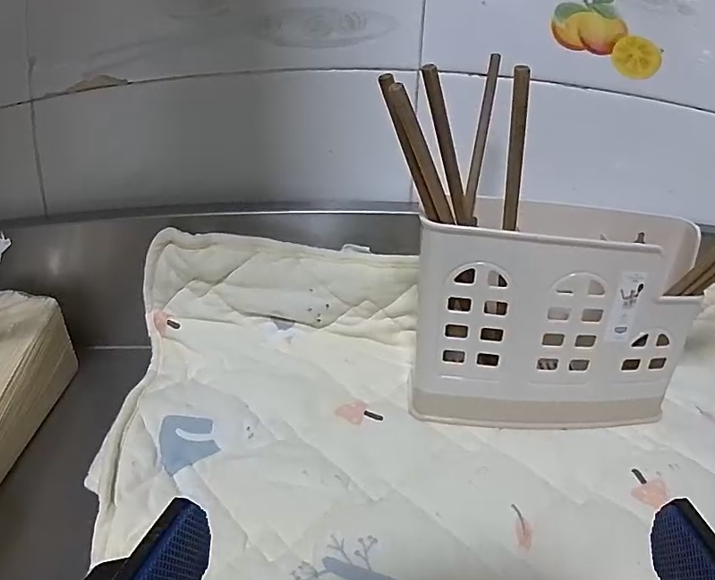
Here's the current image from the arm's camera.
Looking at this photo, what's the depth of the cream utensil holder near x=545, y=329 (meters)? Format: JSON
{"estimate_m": 0.328}
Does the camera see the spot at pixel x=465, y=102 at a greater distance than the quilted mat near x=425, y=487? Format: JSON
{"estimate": true}
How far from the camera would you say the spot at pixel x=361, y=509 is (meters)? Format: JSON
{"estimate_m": 0.299}
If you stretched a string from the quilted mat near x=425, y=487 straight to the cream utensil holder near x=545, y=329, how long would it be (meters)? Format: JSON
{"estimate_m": 0.123}
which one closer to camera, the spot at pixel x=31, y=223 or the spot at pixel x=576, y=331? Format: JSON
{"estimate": "spot at pixel x=576, y=331"}
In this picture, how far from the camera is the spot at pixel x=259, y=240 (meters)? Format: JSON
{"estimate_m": 0.410}
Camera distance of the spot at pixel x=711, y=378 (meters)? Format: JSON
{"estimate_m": 0.408}
